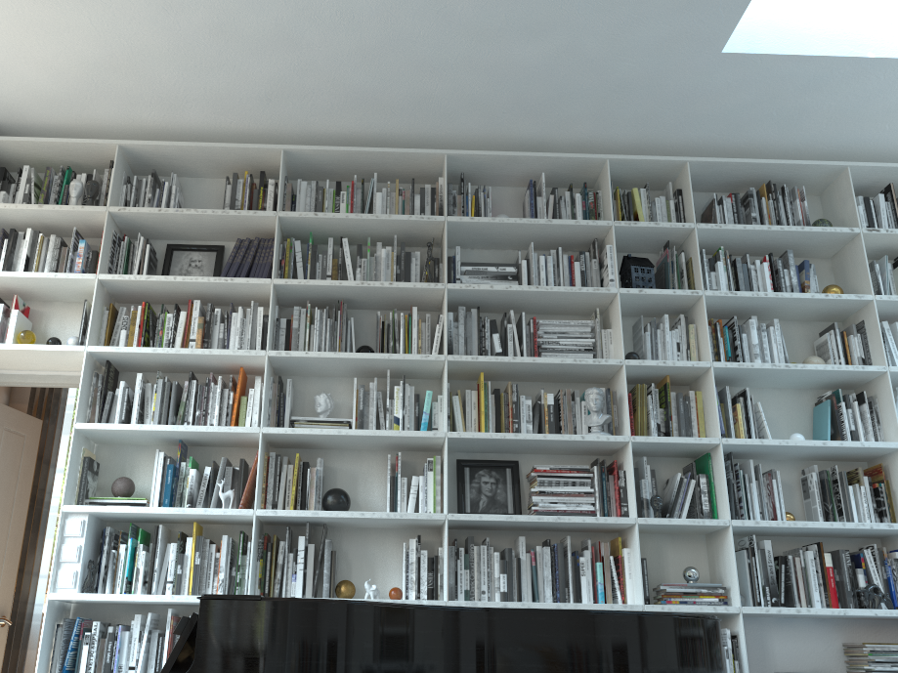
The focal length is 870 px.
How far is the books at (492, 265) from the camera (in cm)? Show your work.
Edge pixels: (460, 266), (517, 266)
Actual size ≈ 29.2 cm
Size in pixels = 517 − 460 = 57 px
Depth = focal length × actual size ÷ size in pixels = 870 × 29.2 ÷ 57 = 445.7 cm
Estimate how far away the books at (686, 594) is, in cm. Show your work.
Edge pixels: (657, 594), (725, 594)
Actual size ≈ 30.4 cm
Size in pixels = 725 − 657 = 68 px
Depth = focal length × actual size ÷ size in pixels = 870 × 30.4 ÷ 68 = 388.9 cm
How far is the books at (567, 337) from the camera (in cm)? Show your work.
Edge pixels: (538, 337), (586, 337)
Actual size ≈ 23.9 cm
Size in pixels = 586 − 538 = 48 px
Depth = focal length × actual size ÷ size in pixels = 870 × 23.9 ÷ 48 = 433.2 cm
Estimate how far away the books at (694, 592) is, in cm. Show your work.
Edge pixels: (654, 592), (726, 593)
Actual size ≈ 31.8 cm
Size in pixels = √((726 − 654)² + (593 − 592)²) = 72 px
Depth = focal length × actual size ÷ size in pixels = 870 × 31.8 ÷ 72 = 384.2 cm
